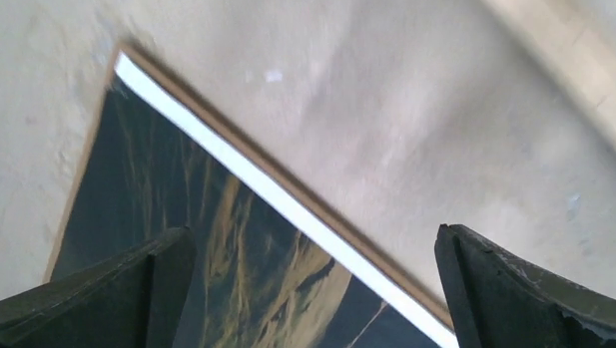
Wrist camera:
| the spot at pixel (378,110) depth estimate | 185 millimeters. |
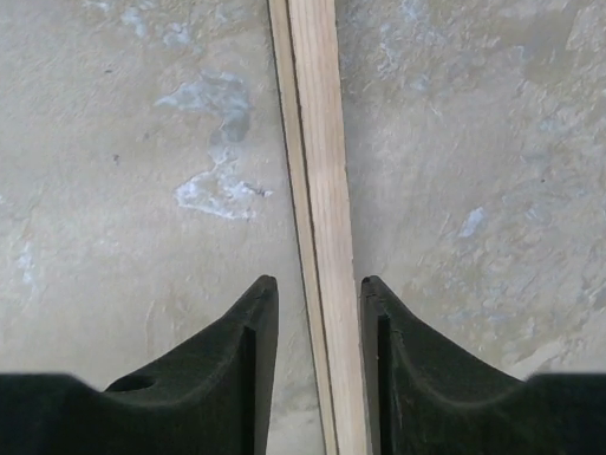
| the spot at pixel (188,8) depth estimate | 174 millimeters. |
